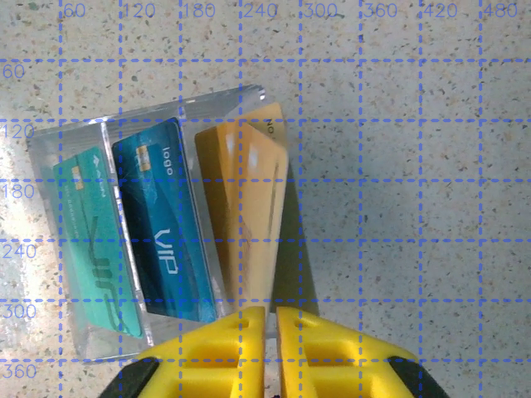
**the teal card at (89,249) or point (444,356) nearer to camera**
The teal card at (89,249)

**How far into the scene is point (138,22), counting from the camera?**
Roughly 18.0cm

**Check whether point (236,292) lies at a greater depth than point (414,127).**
No

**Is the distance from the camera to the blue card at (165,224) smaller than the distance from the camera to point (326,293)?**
Yes

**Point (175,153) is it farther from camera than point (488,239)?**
No

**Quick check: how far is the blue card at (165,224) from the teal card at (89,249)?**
Roughly 4.5cm

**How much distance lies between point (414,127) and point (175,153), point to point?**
Roughly 15.1cm

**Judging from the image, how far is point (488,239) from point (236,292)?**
Roughly 18.1cm

